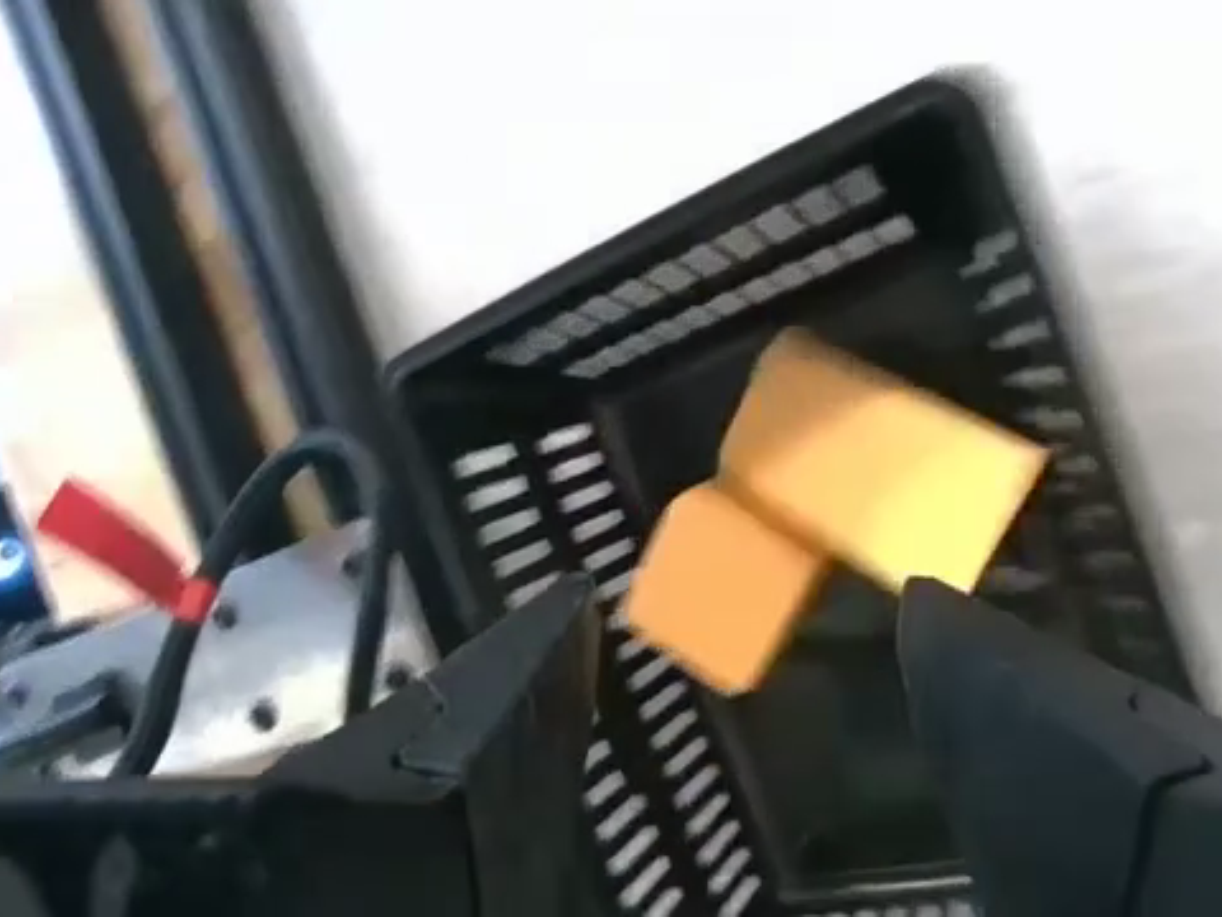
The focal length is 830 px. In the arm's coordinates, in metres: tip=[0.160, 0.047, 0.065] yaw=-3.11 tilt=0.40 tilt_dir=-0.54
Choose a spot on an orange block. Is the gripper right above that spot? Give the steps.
Orange block: at (854, 497)
Going straight down, the gripper lands at: (807, 546)
Error right in the image ~ 0.008 m
Error up in the image ~ 0.009 m
Image right, in the arm's axes = (cos(yaw), sin(yaw)) = (cos(-3.11), sin(-3.11)) = (-1.000, -0.032)
Image up, in the arm's axes = (-sin(yaw), cos(yaw)) = (0.032, -1.000)
Move = error right * image right + error up * image up = 0.008 * (-1.000, -0.032) + 0.009 * (0.032, -1.000) = (-0.008, -0.009) m
Target = tip + move = (0.160, 0.047) + (-0.008, -0.009) = (0.152, 0.038) m
Length of the move = sqrt((-0.008)**2 + (-0.009)**2) = 0.012 m
Lined up (within 0.02 m)? 0.012 < 0.02, so yes
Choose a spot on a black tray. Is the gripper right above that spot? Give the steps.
Black tray: at (622, 383)
Going straight down, the gripper lands at: (807, 546)
Error right in the image ~ -0.048 m
Error up in the image ~ 0.027 m
Image right, in the arm's axes = (cos(yaw), sin(yaw)) = (cos(-3.11), sin(-3.11)) = (-1.000, -0.032)
Image up, in the arm's axes = (-sin(yaw), cos(yaw)) = (0.032, -1.000)
Move = error right * image right + error up * image up = -0.048 * (-1.000, -0.032) + 0.027 * (0.032, -1.000) = (0.049, -0.025) m
Target = tip + move = (0.160, 0.047) + (0.049, -0.025) = (0.209, 0.022) m
Length of the move = sqrt(0.049**2 + (-0.025)**2) = 0.055 m
Lined up (within 0.02 m)? 0.055 >= 0.02, so no
